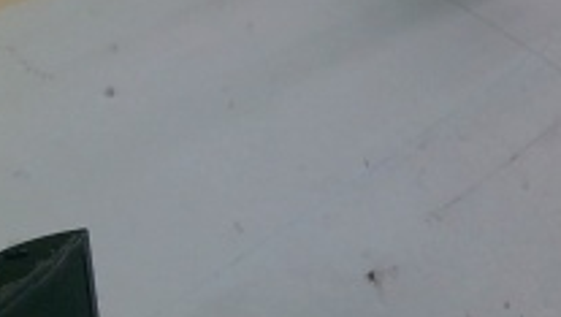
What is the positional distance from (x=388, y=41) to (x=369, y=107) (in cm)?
5.3

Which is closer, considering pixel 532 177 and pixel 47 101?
pixel 532 177

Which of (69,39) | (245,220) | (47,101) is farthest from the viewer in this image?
(69,39)

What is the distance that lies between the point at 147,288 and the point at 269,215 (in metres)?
0.06

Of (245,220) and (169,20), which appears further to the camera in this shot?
(169,20)

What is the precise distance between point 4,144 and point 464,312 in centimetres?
20.8

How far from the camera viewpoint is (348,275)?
224mm

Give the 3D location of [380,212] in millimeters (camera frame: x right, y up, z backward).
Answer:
(42, -23, -244)

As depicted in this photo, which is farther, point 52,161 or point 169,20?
point 169,20

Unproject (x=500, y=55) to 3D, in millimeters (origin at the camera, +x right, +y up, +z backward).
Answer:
(118, 55, -314)

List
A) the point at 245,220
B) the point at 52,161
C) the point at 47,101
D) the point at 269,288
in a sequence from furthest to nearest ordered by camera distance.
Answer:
the point at 47,101 > the point at 52,161 > the point at 245,220 > the point at 269,288

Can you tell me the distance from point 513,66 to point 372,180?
11.3 cm

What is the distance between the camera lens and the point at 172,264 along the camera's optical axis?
22.8 cm

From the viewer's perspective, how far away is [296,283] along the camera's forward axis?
0.727ft

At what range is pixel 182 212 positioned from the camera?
24.4 cm

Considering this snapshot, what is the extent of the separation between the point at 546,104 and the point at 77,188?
0.22m

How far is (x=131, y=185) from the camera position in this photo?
0.25 m

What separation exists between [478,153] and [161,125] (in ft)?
0.48

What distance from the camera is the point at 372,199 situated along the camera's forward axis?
0.25m

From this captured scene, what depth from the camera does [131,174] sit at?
10.15 inches

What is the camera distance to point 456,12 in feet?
1.11

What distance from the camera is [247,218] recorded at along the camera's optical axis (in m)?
0.24

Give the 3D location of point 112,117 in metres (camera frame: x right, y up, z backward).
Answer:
(-0.077, 0.018, -0.280)
